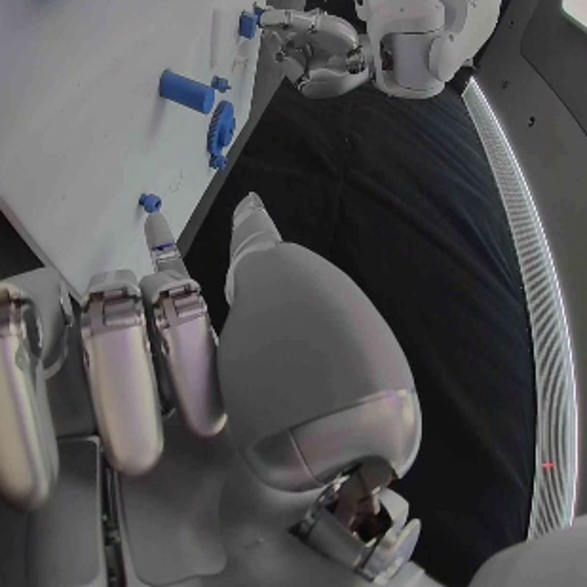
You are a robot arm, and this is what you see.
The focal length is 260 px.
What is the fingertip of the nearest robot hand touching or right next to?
A small blue piece on the table

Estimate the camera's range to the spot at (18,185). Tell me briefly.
Close to 6.0cm.

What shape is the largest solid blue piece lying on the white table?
It is a cylinder.

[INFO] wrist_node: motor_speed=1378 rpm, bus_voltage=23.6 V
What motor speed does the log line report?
1378 rpm

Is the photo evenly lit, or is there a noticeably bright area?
There is a bright, glowing striped strip curving down the right side, while the dark cloth beside it is much dimmer.

